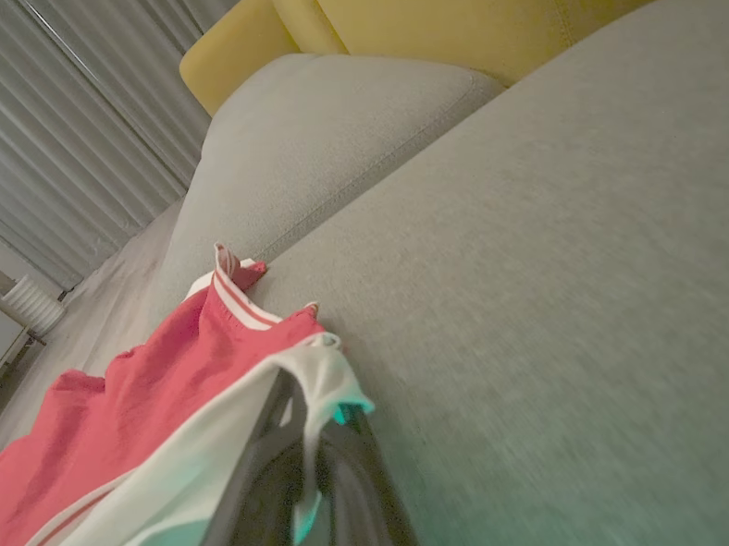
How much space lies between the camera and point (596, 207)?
204 mm

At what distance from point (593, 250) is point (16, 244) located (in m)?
4.353

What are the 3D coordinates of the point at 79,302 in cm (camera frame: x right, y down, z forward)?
(-201.6, 19.6, 301.4)

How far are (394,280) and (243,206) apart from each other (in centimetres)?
44.0

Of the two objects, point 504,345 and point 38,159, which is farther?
point 38,159

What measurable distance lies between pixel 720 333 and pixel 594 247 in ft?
0.188

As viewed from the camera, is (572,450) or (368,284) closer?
(572,450)

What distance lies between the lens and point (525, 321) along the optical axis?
0.573 feet

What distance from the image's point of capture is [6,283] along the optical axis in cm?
285.8

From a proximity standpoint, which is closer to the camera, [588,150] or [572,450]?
[572,450]

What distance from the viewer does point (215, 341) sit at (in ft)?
0.835

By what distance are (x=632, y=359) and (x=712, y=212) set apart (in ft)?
0.217

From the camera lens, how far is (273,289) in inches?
12.41

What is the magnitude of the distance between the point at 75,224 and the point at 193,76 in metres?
1.774

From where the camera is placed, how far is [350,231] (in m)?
0.323

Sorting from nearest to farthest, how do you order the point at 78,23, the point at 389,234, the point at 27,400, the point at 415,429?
1. the point at 415,429
2. the point at 389,234
3. the point at 27,400
4. the point at 78,23

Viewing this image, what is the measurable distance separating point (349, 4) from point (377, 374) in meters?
1.095

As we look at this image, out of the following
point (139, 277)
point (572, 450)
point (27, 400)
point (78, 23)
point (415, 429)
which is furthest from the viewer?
point (78, 23)

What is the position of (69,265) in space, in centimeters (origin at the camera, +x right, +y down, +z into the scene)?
(-245.9, -7.9, 358.4)

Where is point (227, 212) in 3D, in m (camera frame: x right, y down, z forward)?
(-0.196, -0.086, 0.650)

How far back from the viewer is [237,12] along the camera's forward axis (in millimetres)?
2505

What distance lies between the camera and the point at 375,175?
543 mm

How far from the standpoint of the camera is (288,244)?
0.548 m
